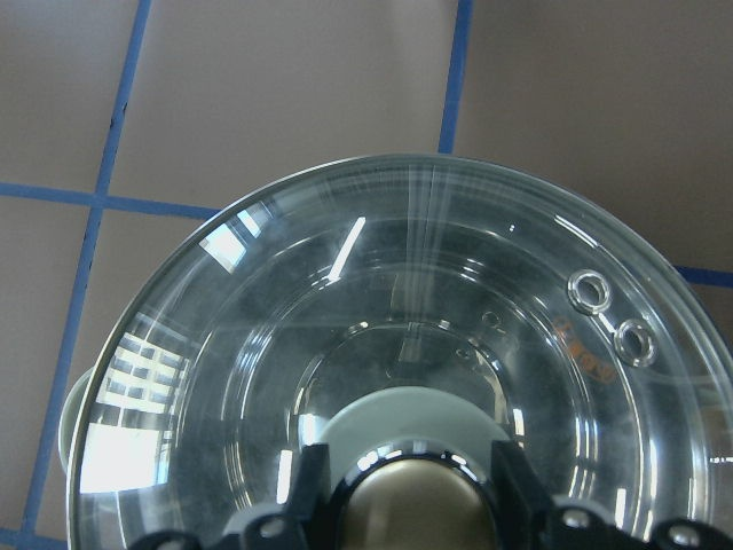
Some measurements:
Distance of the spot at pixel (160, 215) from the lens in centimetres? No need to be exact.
38 centimeters
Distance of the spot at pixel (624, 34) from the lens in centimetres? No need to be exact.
37 centimeters
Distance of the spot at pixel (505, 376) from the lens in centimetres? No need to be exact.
28 centimeters
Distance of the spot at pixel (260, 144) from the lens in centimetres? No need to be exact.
38 centimeters
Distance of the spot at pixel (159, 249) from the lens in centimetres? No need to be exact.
38 centimeters
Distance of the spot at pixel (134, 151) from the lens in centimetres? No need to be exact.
39 centimeters
